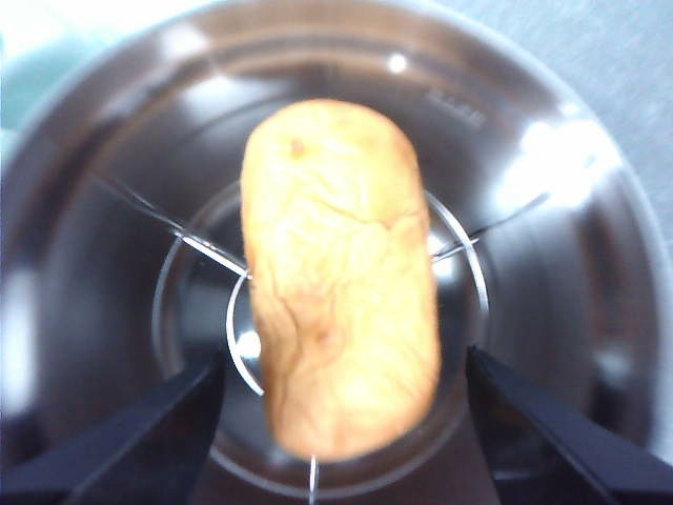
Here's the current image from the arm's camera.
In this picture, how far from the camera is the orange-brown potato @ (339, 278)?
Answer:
10.7 cm.
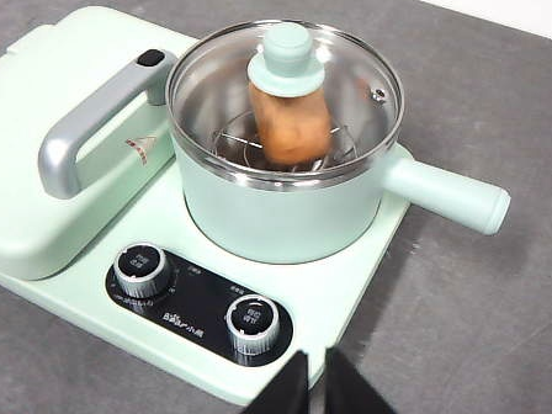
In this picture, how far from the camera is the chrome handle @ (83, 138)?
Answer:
37.5 cm.
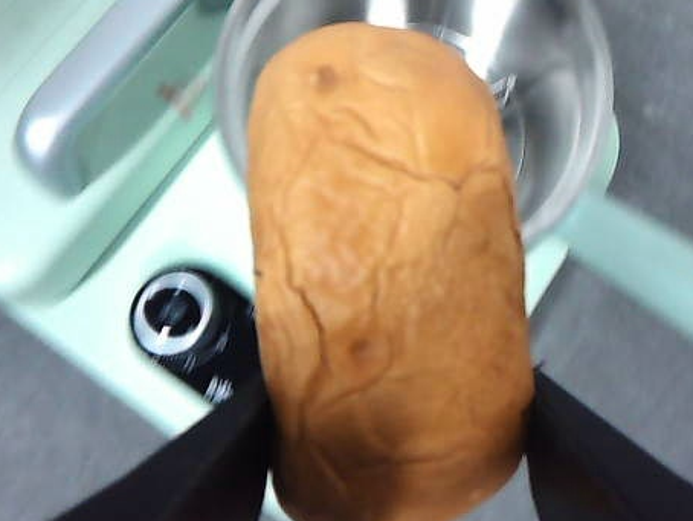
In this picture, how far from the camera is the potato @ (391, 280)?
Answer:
10.2 cm.
